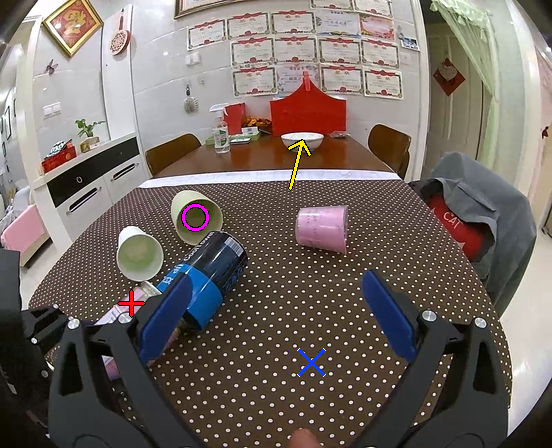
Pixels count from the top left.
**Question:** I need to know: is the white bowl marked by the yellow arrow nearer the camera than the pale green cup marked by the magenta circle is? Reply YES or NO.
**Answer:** NO.

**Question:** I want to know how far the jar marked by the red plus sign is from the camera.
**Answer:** 0.151 metres.

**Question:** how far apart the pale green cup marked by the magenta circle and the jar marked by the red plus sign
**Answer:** 0.213 metres.

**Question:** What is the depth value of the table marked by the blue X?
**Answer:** 0.164 metres.

